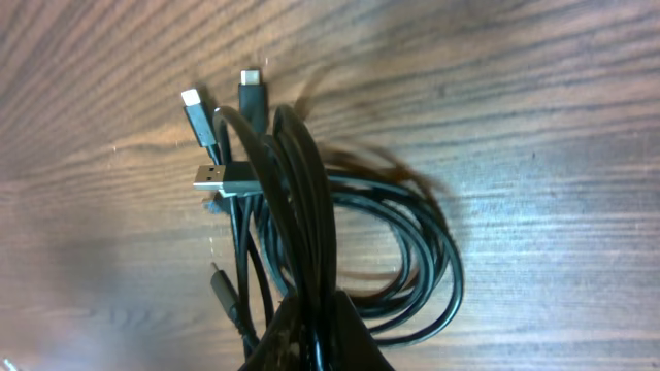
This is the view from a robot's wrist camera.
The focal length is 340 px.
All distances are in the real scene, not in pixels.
### Distance of the spot at [228, 56] relative to the spot at [499, 139]?
12.9 cm

### Please estimate how far the spot at [178, 136] lies from the spot at [429, 277].
16.4 cm

### Depth of the spot at [228, 56] from the viewer?
16.1 cm

